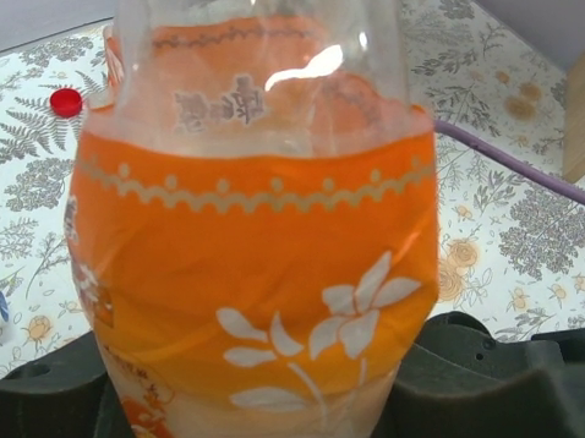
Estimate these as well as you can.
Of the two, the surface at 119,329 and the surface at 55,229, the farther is the surface at 55,229.
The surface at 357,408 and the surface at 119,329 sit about 1.6 inches from each other.
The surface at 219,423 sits 2.9 inches from the camera.
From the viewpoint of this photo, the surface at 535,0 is 26.8 inches away.
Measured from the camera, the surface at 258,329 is 2.5 inches away.
